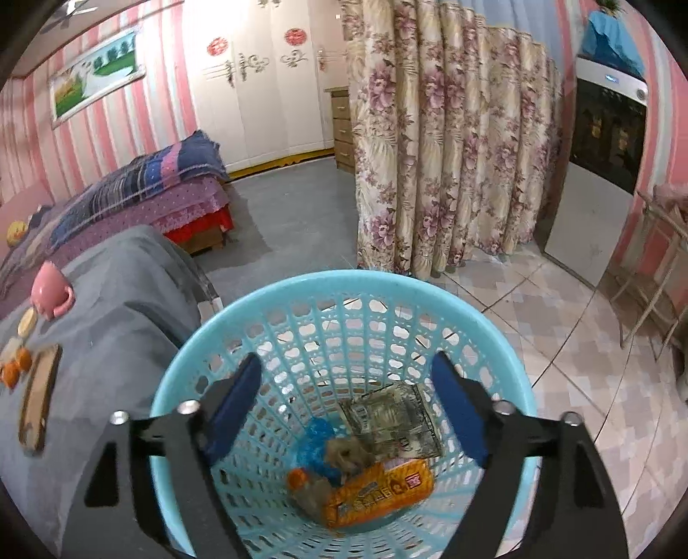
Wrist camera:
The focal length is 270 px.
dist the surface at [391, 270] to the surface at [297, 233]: 67.0 cm
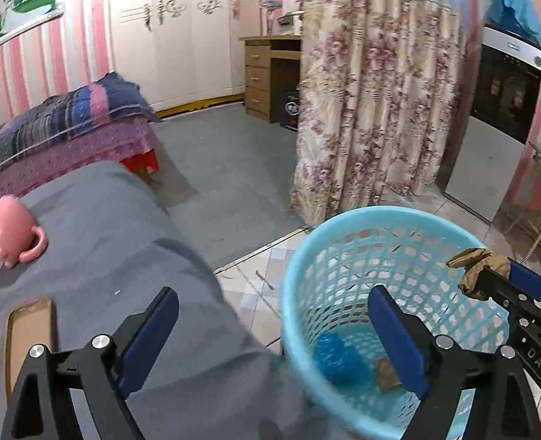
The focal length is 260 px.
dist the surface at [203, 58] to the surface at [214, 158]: 143.0 cm
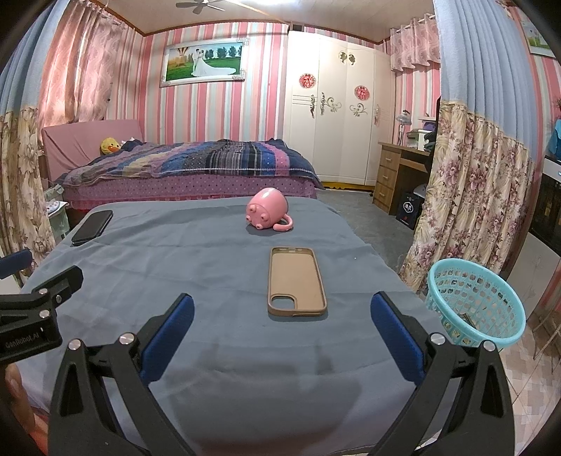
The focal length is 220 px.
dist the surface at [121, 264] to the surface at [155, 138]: 332.2 cm
